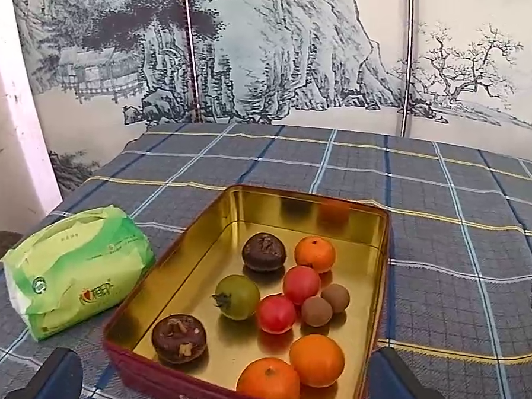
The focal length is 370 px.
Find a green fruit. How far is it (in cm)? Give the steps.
Location: (238, 296)
Endpoints: (226, 317), (247, 276)
Apparent size = √((247 − 226)² + (317 − 276)²) = 46 px
Physical size ≈ 3.7 cm
Depth = focal length × physical size / apparent size = 370 × 3.7 / 46 = 29.8 cm
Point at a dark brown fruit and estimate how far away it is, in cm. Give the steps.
Location: (179, 339)
Endpoints: (155, 350), (204, 328)
Apparent size = √((204 − 155)² + (350 − 328)²) = 54 px
Physical size ≈ 4.0 cm
Depth = focal length × physical size / apparent size = 370 × 4.0 / 54 = 27.4 cm
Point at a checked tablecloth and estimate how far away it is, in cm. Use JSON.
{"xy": [493, 273], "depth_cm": 31.7}
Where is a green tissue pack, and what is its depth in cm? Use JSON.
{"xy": [77, 281], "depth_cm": 28.9}
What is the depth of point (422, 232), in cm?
38.6
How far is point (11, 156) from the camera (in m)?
0.942
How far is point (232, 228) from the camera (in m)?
0.408
